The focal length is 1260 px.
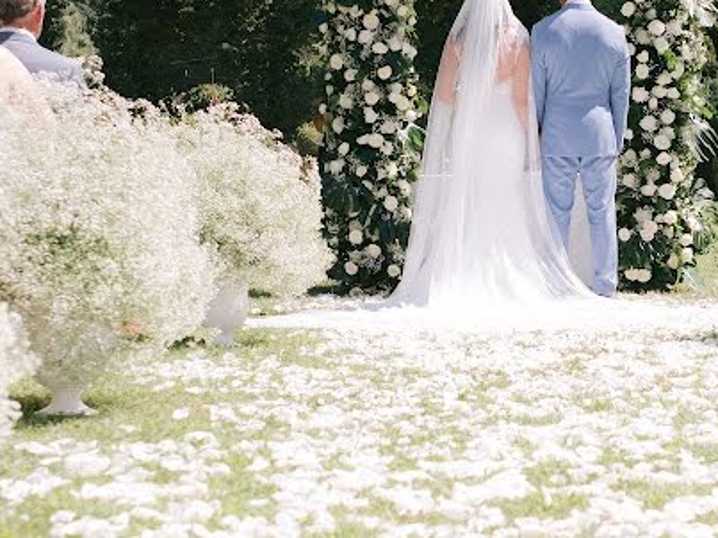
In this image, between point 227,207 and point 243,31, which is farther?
point 243,31

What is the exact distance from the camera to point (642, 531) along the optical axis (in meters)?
4.73

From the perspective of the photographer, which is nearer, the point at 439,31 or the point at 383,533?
the point at 383,533

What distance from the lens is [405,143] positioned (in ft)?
50.2

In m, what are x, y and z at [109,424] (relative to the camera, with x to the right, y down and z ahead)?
(-1.37, 0.86, 6.99)

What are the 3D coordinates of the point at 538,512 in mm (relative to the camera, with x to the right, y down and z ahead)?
(737, 996, 5112)

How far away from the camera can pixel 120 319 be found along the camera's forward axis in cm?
676

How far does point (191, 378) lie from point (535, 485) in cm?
356

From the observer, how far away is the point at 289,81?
1707 inches

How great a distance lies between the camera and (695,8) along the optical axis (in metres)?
15.0

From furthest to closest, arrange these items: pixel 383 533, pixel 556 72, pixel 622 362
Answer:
pixel 556 72
pixel 622 362
pixel 383 533

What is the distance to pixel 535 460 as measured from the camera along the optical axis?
5996 mm

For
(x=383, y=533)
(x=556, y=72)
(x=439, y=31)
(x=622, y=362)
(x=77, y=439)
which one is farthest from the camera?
(x=439, y=31)

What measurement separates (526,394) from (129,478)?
305cm

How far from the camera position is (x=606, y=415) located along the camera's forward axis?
7135mm

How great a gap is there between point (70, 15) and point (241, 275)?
42.3 meters

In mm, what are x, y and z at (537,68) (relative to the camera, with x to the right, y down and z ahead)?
(1968, -2211, 13903)

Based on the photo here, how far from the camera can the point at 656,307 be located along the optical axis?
12.9 metres

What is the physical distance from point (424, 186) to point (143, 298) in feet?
24.7

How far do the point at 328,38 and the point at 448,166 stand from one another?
9.52 ft

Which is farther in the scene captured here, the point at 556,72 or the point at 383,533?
the point at 556,72

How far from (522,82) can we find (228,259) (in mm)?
5504

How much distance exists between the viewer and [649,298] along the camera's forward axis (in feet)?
45.8
